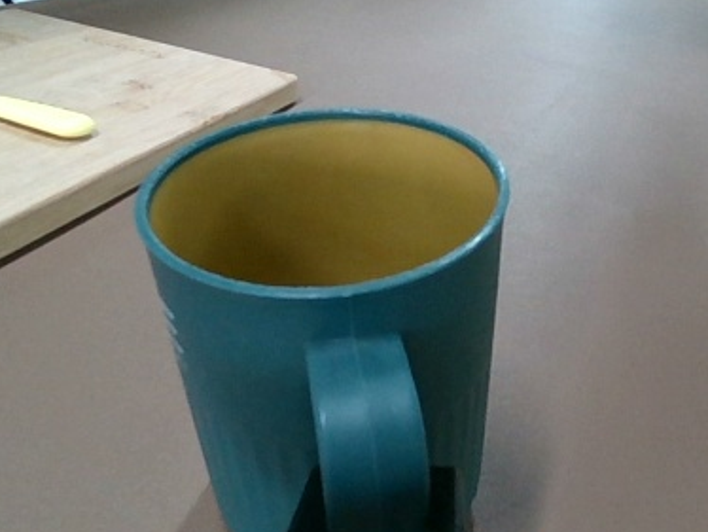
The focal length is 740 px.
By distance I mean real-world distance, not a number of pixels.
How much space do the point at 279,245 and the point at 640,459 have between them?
0.136m

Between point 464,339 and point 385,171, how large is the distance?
0.061 m

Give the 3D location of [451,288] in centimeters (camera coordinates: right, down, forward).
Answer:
(1.8, 0.4, 13.7)

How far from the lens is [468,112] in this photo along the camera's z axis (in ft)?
1.649

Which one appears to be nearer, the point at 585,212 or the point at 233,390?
the point at 233,390

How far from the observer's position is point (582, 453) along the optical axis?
0.764ft

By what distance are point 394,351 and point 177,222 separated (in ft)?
0.207

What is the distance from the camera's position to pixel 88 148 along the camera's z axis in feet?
1.182

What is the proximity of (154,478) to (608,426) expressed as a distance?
5.71 inches

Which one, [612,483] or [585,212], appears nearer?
[612,483]

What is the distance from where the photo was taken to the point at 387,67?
0.576m

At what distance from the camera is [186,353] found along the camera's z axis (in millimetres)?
152

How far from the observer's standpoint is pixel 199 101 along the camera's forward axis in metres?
0.430

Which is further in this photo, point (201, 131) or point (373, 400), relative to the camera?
point (201, 131)

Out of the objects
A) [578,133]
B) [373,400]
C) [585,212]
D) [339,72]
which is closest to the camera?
[373,400]

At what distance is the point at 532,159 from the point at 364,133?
279 mm

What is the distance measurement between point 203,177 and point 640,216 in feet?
0.938

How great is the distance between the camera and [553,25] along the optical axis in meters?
0.773

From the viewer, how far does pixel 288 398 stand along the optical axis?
0.458 feet

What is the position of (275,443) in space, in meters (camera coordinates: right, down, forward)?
(-0.015, 0.035, 0.147)

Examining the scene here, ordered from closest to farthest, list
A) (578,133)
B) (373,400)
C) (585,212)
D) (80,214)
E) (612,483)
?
(373,400) < (612,483) < (80,214) < (585,212) < (578,133)

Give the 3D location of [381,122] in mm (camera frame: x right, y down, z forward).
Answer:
(7, -37, 185)

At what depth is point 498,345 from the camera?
0.920 ft
